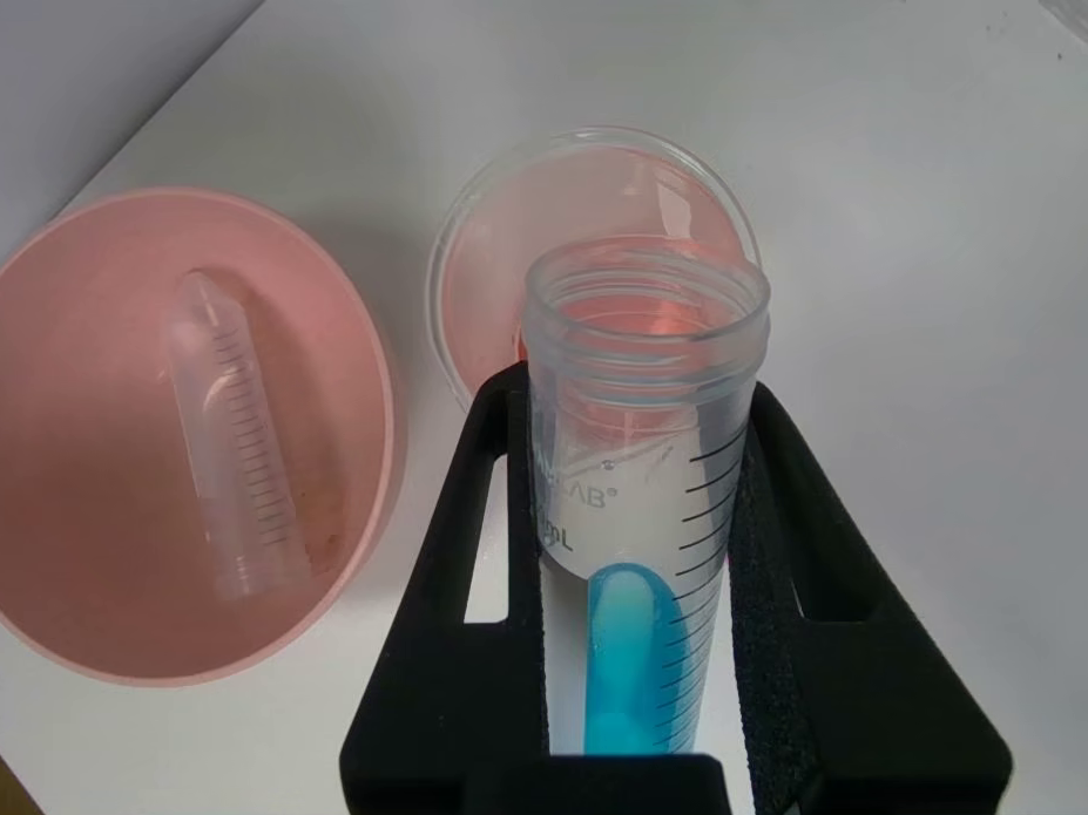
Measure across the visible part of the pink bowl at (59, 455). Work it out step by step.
Real span ≈ 14.9 cm
Opposite edges: (164, 188), (164, 684)
Span in the image = 684 - 188 = 496 px
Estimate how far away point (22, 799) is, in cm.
106.7
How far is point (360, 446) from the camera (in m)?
0.28
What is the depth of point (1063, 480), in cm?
26.4
